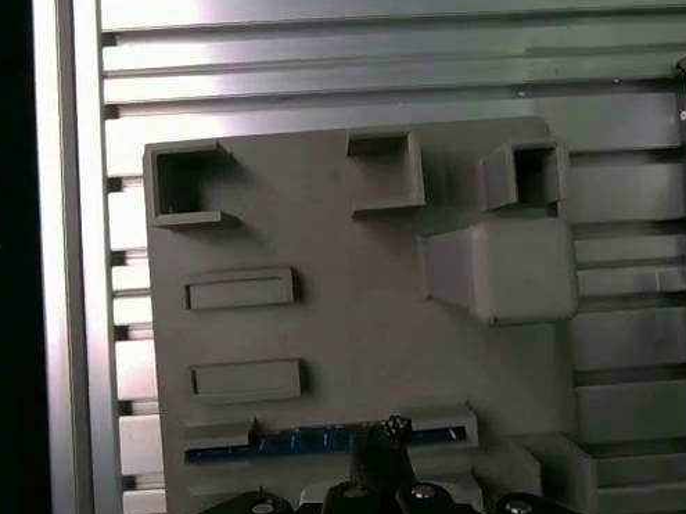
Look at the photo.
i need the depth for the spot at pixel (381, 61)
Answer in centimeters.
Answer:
29.5 centimeters.
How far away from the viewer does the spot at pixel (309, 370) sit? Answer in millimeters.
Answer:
288 millimeters.
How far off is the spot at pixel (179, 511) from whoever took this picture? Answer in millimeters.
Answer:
287 millimeters.
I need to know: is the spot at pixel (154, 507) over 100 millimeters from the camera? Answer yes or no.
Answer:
Yes.
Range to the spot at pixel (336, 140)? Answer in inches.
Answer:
11.3 inches.
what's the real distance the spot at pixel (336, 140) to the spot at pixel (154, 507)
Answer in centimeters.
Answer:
21.6 centimeters.
